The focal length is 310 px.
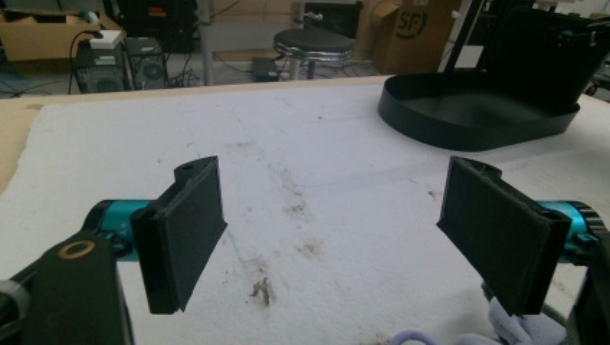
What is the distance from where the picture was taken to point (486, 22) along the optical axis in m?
2.351

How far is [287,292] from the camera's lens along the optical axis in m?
0.176

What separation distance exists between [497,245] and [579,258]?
0.054 feet

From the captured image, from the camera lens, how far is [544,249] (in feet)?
0.219

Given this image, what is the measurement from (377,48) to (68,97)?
2.746m

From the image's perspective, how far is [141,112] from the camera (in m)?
0.327

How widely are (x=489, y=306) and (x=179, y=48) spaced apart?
2759 millimetres

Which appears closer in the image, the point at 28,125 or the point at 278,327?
the point at 278,327

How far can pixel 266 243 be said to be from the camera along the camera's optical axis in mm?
203

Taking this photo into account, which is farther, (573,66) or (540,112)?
(540,112)

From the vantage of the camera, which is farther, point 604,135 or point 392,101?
point 604,135

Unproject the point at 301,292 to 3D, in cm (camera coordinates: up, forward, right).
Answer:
(-6.8, 17.7, -0.2)

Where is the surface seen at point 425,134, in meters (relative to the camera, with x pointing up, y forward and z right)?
(0.041, 0.334, 0.128)

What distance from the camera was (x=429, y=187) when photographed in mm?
274

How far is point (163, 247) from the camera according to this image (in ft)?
0.216

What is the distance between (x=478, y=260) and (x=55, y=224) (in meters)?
0.235

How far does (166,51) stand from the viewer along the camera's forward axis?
2.453m

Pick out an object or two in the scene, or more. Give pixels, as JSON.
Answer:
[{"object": "tray", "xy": [466, 121]}]
